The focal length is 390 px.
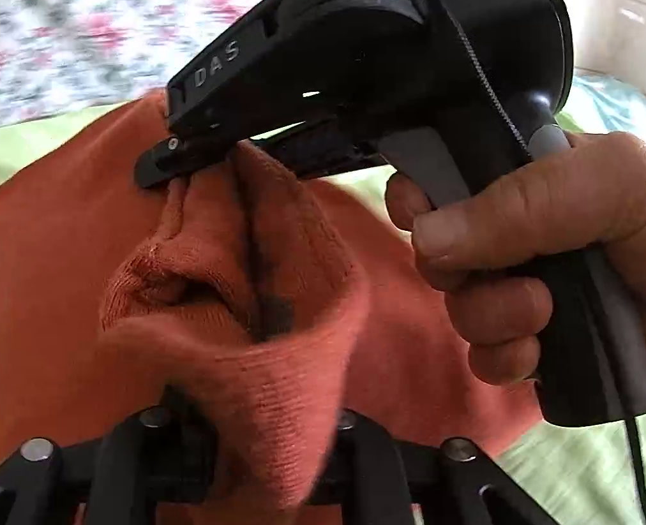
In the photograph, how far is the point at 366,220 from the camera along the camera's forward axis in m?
0.28

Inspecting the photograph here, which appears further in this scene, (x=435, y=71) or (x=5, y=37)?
(x=5, y=37)

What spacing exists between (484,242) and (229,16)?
43.4 centimetres

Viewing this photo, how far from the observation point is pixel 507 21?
0.07 metres

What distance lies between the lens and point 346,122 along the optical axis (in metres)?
0.11

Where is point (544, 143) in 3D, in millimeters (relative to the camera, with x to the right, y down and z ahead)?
(64, -31, 94)

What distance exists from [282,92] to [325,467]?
0.09 m

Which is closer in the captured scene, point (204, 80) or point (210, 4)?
point (204, 80)

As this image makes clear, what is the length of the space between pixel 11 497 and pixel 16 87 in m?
0.43

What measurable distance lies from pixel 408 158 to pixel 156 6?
39.1 centimetres

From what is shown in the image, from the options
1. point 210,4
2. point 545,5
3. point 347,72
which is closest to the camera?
point 545,5

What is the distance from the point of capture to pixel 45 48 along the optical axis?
0.944 ft

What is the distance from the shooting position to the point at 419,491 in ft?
0.24

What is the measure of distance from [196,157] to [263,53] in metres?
0.07

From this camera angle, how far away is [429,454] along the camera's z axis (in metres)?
0.08

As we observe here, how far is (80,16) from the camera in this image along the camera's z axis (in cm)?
29.0

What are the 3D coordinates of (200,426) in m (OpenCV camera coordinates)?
(-0.026, 0.038, 0.081)

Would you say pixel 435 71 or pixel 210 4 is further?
pixel 210 4

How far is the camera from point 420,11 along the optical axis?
74 mm

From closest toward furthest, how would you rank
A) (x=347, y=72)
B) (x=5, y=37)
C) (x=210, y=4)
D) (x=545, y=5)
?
(x=545, y=5) → (x=347, y=72) → (x=5, y=37) → (x=210, y=4)

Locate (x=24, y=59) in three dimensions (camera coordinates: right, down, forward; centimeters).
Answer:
(-30.0, -21.3, 28.0)

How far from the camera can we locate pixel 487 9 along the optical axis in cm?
7.0

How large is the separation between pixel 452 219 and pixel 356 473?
0.06 m
